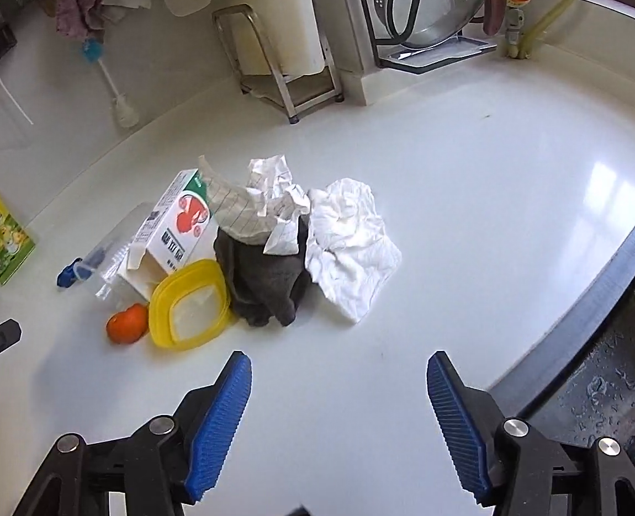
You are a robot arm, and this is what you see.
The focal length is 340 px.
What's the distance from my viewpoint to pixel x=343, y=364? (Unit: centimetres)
about 19.8 cm
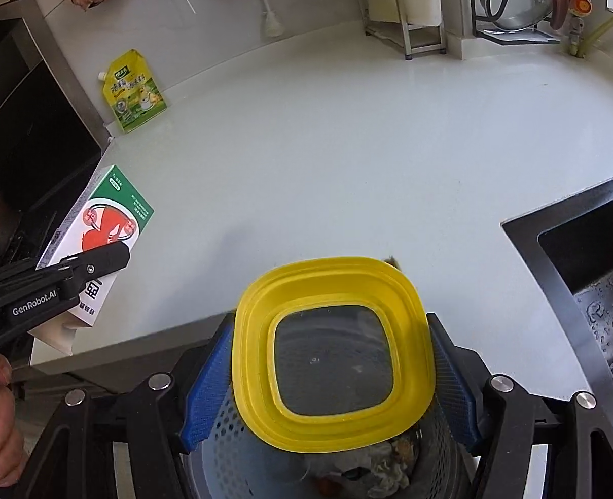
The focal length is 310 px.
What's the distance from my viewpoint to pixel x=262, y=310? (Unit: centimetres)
about 12.1 cm
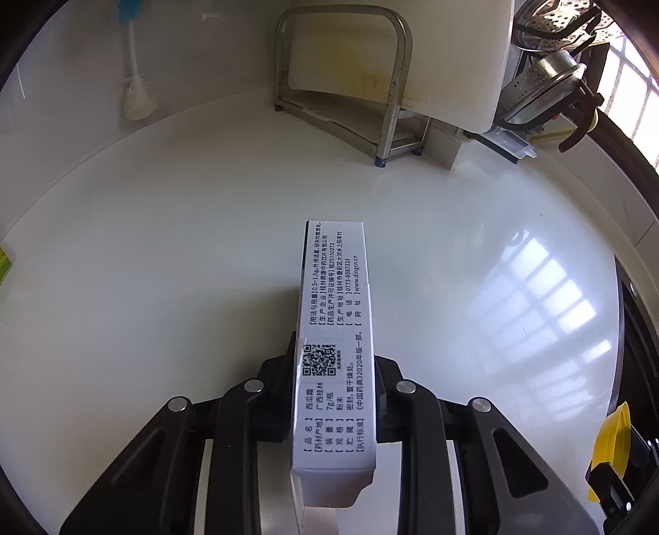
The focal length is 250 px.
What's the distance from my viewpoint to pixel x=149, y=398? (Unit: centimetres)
about 10.4 cm
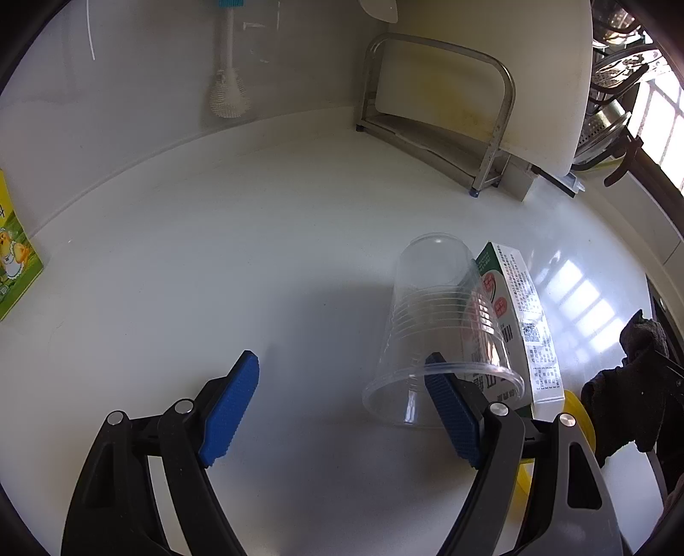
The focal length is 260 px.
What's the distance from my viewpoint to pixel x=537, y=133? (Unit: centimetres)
about 17.5 cm
